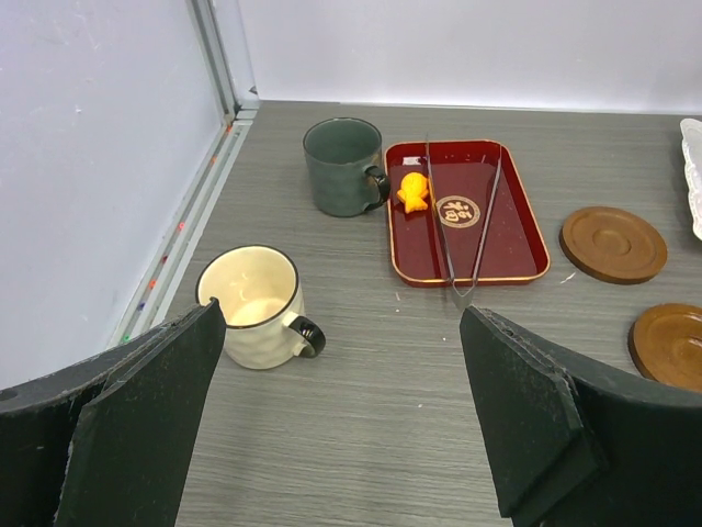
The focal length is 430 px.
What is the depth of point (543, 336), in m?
0.418
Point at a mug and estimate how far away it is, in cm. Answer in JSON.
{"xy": [252, 279], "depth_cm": 40.9}
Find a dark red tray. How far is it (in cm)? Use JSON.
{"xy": [516, 257], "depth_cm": 47.6}
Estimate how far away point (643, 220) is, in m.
0.494
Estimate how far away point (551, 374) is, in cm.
8.7
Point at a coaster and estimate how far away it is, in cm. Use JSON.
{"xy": [608, 242], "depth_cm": 47.9}
